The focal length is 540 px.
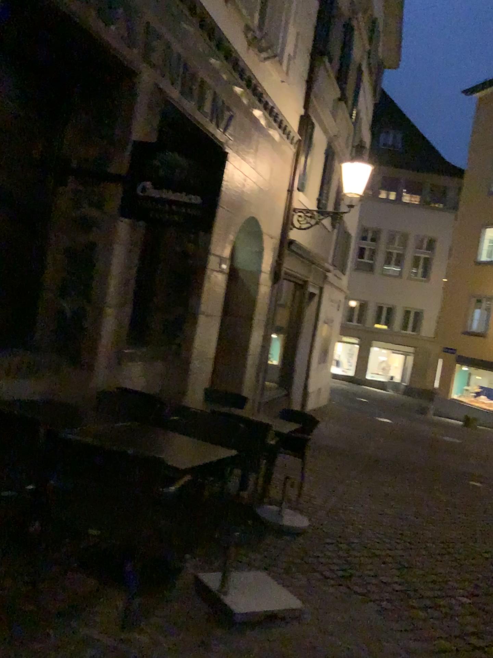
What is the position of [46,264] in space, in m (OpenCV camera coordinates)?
(-1.62, -0.46, 4.42)

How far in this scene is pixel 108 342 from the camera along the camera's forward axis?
4.49 meters

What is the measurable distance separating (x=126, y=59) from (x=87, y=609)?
12.0ft

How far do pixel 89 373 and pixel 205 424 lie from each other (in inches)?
40.8

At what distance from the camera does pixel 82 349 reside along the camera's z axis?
4.45 metres

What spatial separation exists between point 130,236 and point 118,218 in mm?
239

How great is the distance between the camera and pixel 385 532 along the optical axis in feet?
14.7

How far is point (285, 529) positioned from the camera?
163 inches

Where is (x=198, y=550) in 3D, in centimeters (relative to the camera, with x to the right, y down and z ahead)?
(-30, 144, 344)

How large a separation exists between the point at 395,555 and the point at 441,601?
69 cm

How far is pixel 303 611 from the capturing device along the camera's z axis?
286cm

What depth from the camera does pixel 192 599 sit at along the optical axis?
9.13ft

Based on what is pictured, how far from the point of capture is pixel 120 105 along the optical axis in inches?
171

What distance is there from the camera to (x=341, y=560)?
3.70 m

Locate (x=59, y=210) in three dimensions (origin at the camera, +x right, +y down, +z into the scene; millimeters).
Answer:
(-1517, -902, 4426)

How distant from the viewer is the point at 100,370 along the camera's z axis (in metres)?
4.45
